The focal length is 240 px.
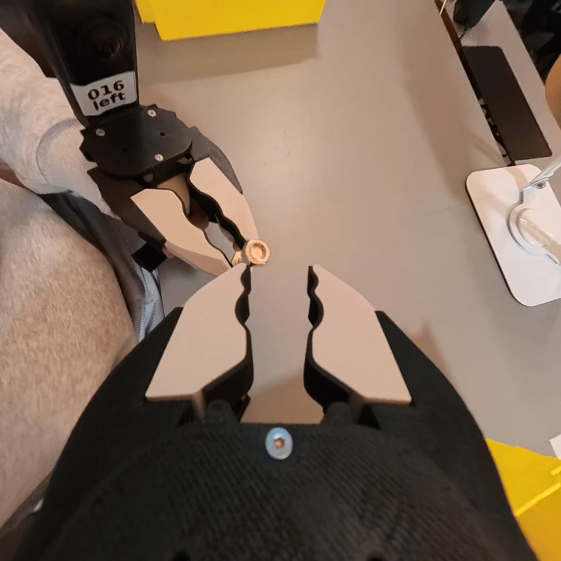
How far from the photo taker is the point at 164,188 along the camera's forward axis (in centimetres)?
19.1

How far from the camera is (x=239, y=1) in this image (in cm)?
33.6

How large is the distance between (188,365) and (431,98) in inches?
22.39

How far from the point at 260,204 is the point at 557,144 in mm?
576

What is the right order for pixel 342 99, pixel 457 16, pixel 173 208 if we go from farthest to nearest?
pixel 457 16, pixel 342 99, pixel 173 208

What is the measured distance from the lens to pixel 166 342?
3.08 inches

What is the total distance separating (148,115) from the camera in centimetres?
18.2

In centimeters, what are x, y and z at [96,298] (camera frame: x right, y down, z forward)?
(-19.9, 1.9, 25.4)

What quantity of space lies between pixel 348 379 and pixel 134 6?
58.1 centimetres

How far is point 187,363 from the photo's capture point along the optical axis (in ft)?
0.236

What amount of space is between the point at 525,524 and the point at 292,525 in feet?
1.339

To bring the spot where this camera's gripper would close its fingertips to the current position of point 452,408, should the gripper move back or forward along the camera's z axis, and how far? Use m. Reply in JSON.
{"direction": "back", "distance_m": 0.084}

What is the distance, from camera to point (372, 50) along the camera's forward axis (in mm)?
416

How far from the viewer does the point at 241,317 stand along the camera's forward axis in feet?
0.330

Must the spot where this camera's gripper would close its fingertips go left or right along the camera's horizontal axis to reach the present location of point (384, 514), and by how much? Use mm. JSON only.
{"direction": "right", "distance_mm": 19}

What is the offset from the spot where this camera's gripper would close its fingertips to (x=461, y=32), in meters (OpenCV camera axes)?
(0.357, -0.481, 0.319)

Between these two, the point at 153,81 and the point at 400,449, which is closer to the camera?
the point at 400,449

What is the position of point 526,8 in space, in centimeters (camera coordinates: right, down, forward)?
(159.2, -175.9, 152.1)

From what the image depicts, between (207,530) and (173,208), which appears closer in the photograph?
(207,530)

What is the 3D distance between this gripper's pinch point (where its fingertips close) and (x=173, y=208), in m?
0.092

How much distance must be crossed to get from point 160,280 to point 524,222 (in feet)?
1.775

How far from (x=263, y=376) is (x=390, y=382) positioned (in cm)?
22.9

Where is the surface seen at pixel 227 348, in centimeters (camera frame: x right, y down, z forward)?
(-1.7, 2.2, 7.7)

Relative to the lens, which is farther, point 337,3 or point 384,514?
point 337,3

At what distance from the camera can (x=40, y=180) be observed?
0.740 feet

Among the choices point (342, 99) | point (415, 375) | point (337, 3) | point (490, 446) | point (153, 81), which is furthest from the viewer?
point (337, 3)

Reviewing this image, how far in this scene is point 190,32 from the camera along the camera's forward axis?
1.157 ft
